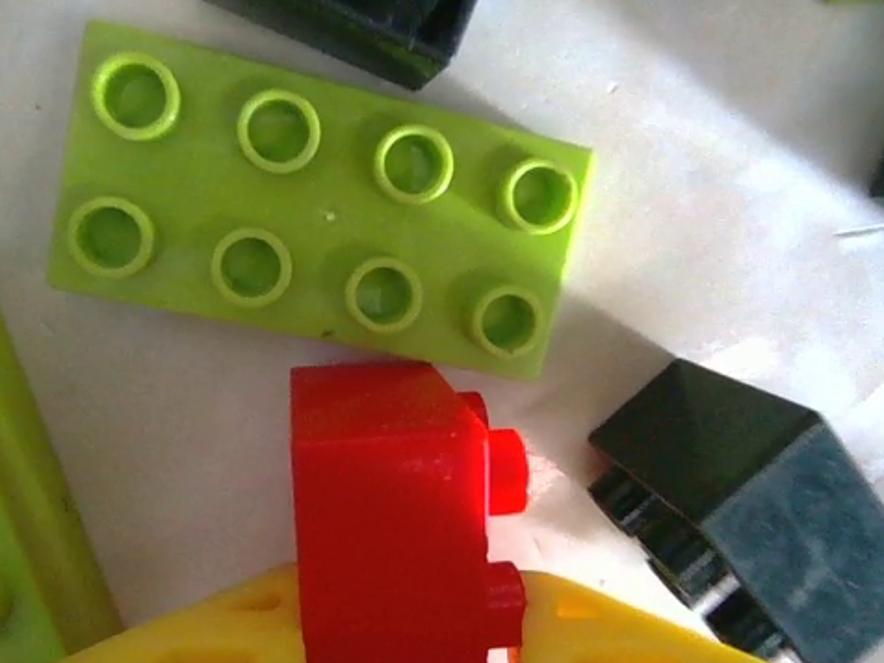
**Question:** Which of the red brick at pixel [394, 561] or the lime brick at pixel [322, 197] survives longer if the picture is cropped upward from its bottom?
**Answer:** the lime brick

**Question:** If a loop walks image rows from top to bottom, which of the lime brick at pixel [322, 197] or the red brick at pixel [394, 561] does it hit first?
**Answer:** the lime brick

